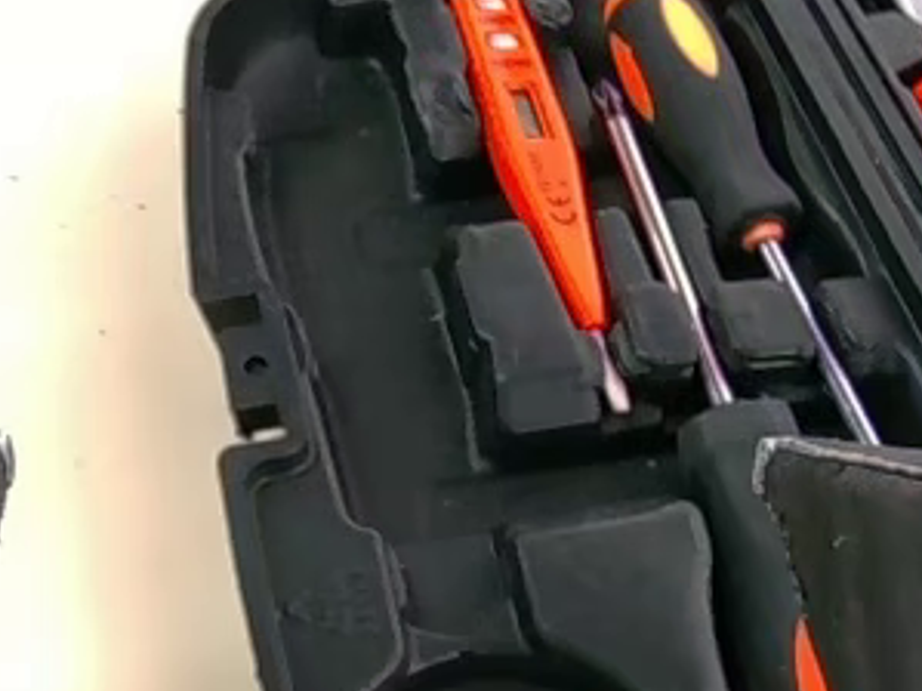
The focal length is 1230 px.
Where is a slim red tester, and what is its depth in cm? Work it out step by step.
Pixel: (522, 137)
Edge pixels: (512, 209), (585, 184)
Span in the image = √((585 - 512)² + (209 - 184)²) = 77 px
Actual span ≈ 1.7 cm
Distance from the camera = focal length · actual span / span in the image = 1230 · 1.7 / 77 = 27.2 cm
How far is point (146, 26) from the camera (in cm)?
33.6
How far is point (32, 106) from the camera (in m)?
0.32
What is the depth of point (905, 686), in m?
0.08
